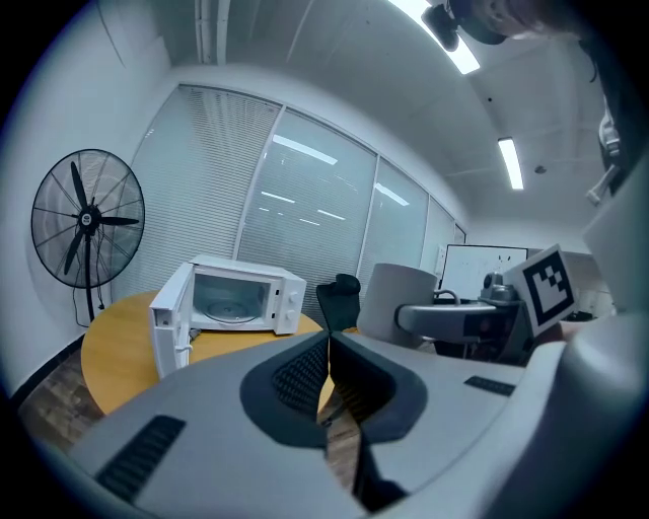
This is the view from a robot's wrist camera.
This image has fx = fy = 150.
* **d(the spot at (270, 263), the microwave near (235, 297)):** 45.5 centimeters
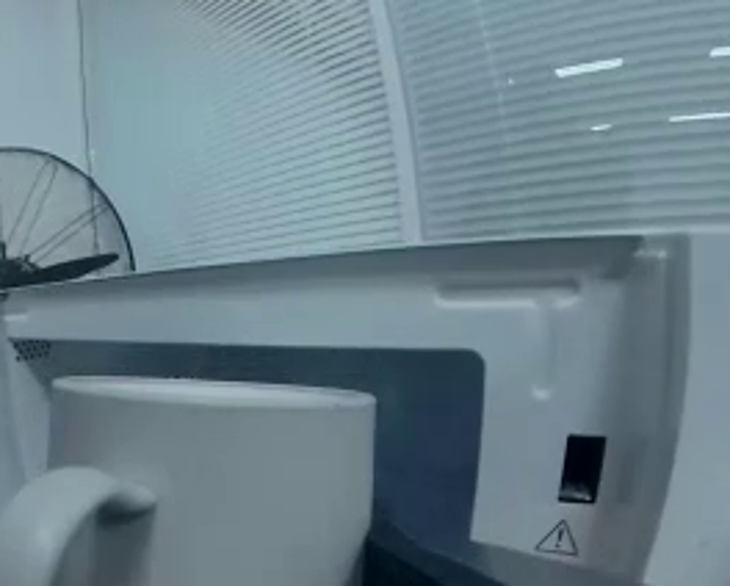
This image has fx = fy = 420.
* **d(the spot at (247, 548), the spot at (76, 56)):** 171.6 centimeters
